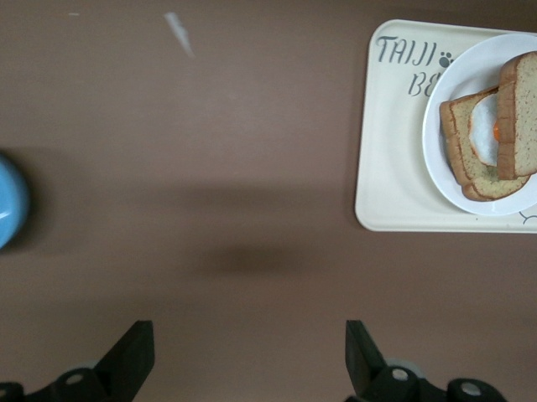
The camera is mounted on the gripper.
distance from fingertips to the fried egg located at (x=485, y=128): 0.39 m
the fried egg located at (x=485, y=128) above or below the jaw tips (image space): above
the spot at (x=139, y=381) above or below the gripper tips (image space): below
